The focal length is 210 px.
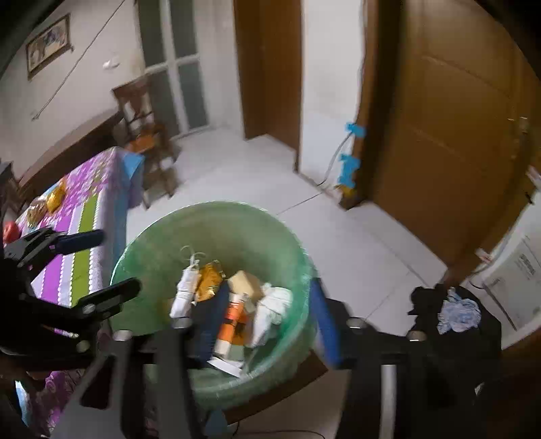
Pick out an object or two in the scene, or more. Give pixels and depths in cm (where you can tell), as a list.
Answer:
- floor [389,270]: 102.6 cm
- wooden chair [148,134]

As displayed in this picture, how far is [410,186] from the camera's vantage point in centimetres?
104.7

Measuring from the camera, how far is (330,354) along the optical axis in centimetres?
7.0

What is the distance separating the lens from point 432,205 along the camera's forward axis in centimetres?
96.0

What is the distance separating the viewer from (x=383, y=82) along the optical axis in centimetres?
73.8

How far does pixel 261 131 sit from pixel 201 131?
86.3 centimetres

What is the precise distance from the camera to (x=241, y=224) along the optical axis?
11.98 inches

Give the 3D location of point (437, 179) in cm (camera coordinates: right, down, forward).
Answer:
(93.7, -28.7, 86.2)

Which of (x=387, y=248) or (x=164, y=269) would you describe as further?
(x=387, y=248)

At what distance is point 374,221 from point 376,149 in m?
0.476

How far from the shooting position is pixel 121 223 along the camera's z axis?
0.387m

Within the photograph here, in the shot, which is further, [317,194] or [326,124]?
[317,194]

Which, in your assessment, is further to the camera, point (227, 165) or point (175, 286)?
point (227, 165)

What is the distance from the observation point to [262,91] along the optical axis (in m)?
1.781

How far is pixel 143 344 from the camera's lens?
0.064 metres

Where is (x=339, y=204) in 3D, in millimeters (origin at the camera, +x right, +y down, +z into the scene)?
(475, -184, 1371)

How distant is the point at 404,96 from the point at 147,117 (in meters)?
2.392

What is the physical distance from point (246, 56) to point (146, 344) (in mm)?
2186
